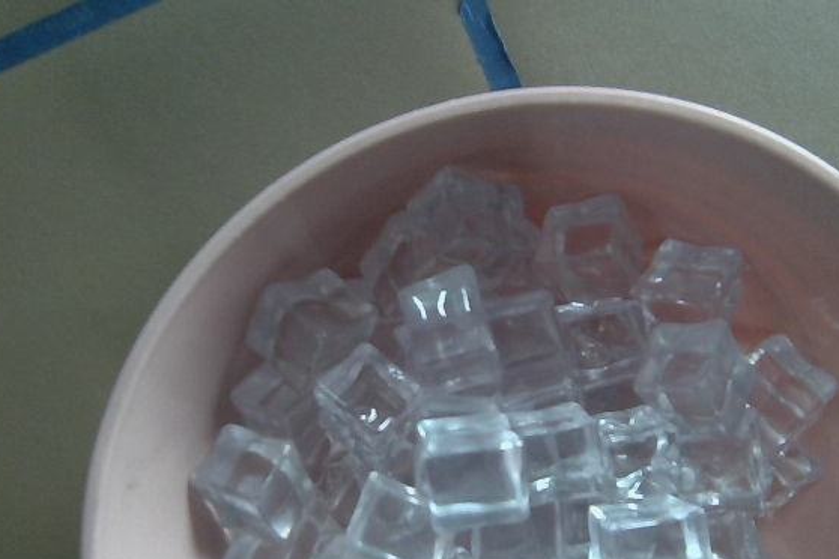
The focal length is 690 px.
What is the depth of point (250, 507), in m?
0.18
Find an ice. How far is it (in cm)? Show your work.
Location: (689, 284)
Endpoints: (640, 277), (741, 287)
Span in pixels = √((741 − 640)² + (287 − 277)²) = 101 px
Physical span ≈ 2.7 cm
Distance from the camera = focal length × physical span ÷ span in pixels = 690 × 2.7 ÷ 101 = 18.4 cm
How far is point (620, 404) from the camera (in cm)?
18.9
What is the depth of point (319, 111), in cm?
23.3
